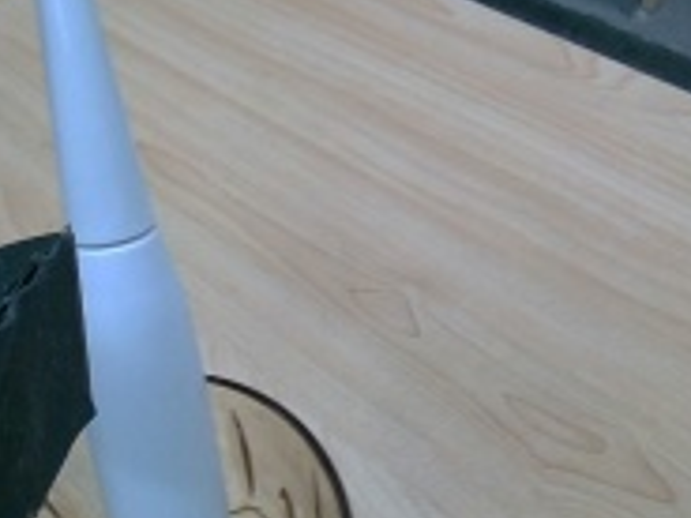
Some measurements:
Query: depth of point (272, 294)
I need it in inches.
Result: Approx. 12.2 in
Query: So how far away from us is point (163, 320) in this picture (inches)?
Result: Approx. 5.7 in
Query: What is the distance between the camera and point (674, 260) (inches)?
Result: Approx. 12.4 in
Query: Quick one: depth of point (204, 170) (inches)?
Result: Approx. 13.8 in
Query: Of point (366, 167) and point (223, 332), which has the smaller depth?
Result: Point (223, 332)
